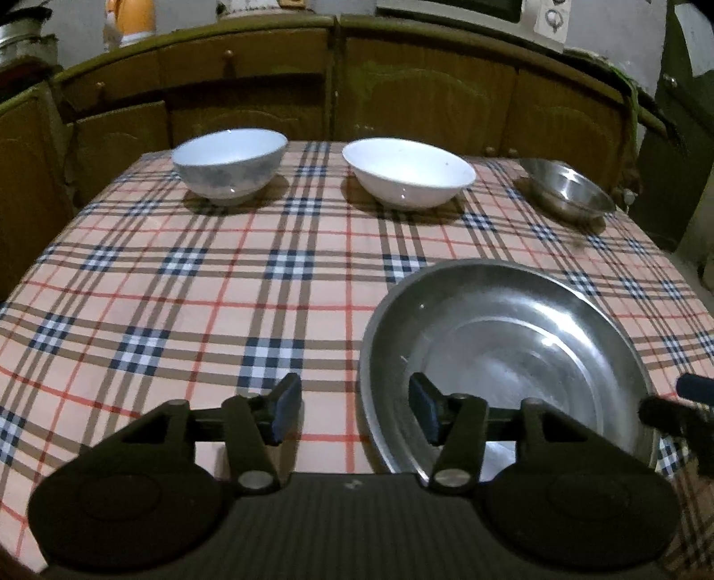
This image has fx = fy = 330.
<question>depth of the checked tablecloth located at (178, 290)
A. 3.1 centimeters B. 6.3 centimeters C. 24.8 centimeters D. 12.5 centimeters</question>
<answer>C.</answer>
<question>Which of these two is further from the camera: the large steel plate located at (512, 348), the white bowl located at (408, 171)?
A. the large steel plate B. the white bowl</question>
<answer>B.</answer>
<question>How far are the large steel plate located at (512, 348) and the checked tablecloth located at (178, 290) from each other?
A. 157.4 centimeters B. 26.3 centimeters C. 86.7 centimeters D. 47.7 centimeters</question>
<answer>B.</answer>
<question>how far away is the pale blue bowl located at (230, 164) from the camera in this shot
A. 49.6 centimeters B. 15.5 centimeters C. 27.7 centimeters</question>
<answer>C.</answer>
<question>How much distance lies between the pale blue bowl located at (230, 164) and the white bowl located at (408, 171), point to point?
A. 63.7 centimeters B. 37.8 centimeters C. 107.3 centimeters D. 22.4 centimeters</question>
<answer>D.</answer>
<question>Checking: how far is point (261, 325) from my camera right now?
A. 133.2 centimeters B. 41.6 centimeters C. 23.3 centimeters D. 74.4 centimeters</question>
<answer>C.</answer>
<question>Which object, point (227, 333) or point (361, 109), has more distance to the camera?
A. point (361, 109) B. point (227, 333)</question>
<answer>A.</answer>
